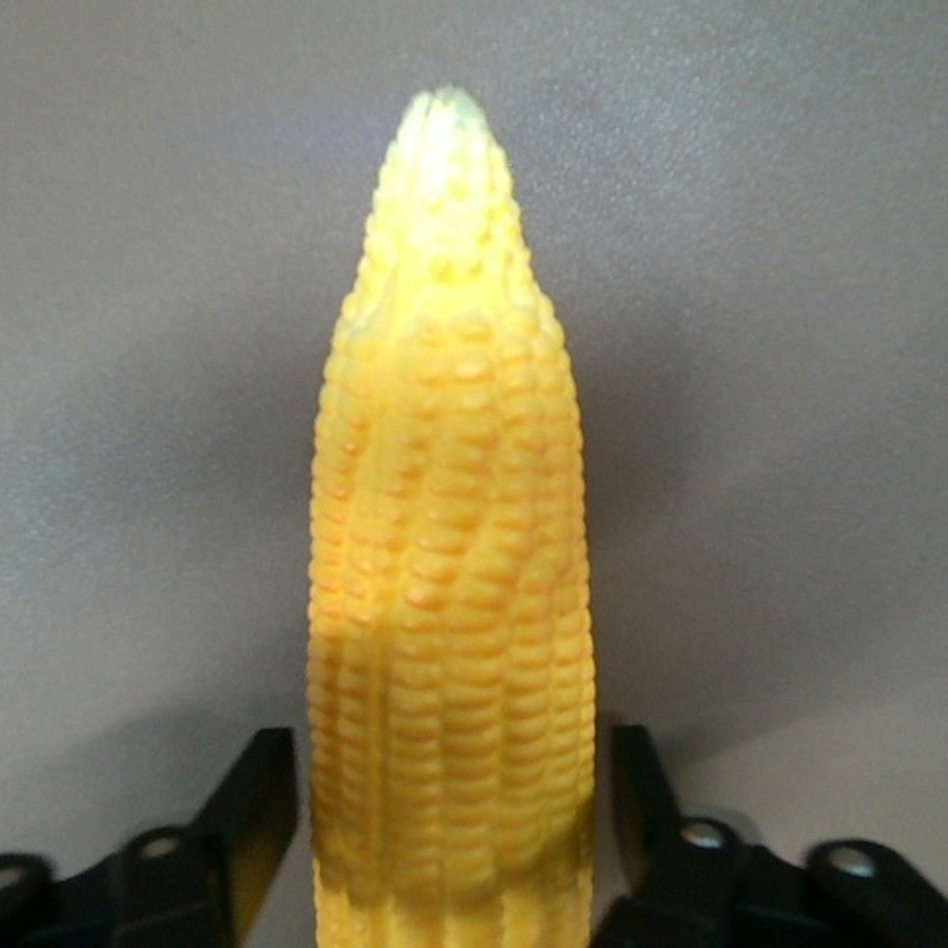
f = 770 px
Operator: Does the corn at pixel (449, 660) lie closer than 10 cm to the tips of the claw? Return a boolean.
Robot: True
